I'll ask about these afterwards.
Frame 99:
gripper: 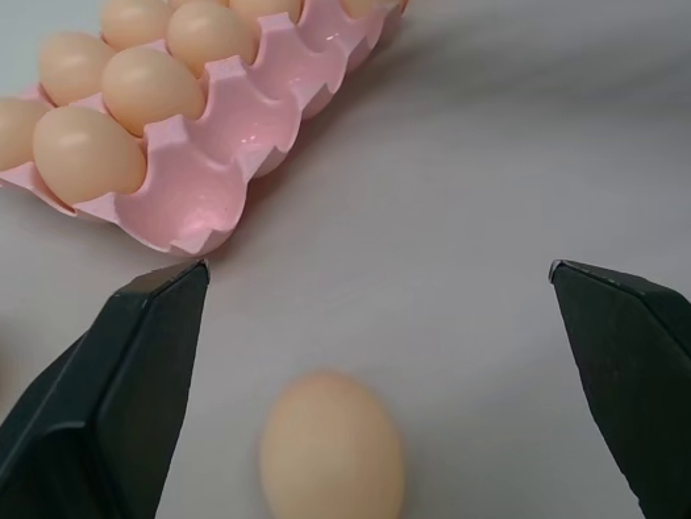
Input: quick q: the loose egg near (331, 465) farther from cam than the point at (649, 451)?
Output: yes
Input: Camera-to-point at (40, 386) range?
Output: 6.3 cm from the camera.
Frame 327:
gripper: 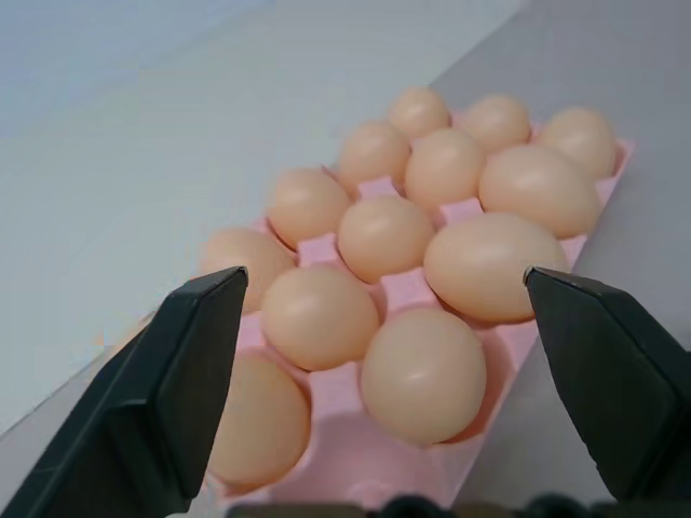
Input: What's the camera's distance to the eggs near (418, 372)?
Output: Maybe 12.6 cm.
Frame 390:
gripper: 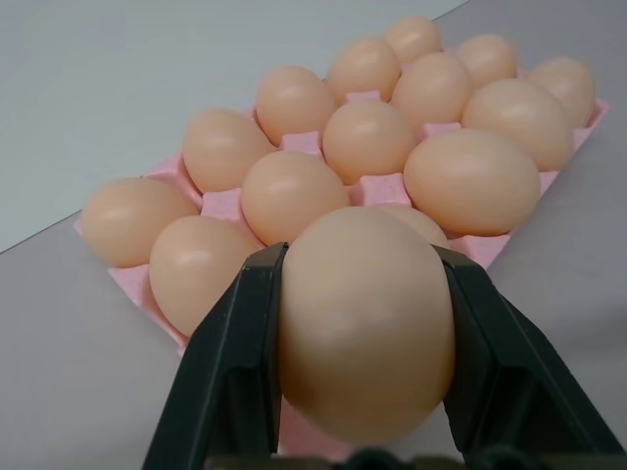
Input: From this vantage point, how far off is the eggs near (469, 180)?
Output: The eggs near (469, 180) sit about 13.5 cm away.
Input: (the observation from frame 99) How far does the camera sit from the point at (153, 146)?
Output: The camera is 20.8 cm from the point at (153, 146).
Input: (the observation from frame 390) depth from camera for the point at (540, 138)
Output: The point at (540, 138) sits about 15.7 cm away.
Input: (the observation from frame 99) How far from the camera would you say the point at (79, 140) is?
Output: The point at (79, 140) sits about 19.8 cm away.
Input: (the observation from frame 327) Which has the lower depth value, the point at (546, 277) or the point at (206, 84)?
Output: The point at (546, 277).
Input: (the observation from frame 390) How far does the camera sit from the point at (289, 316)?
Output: I'd estimate 7.3 cm.
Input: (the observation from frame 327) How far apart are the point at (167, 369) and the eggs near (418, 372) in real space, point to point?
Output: They're about 8.1 cm apart.
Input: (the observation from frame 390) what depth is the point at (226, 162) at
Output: About 15.9 cm.
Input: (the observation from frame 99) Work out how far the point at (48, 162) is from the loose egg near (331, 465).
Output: The distance is about 15.8 cm.
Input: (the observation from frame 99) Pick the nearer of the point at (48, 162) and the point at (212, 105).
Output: It's the point at (48, 162).
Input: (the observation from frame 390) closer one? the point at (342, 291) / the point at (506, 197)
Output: The nearer one is the point at (342, 291).
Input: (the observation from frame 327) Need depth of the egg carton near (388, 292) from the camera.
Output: The depth is 16.1 cm.
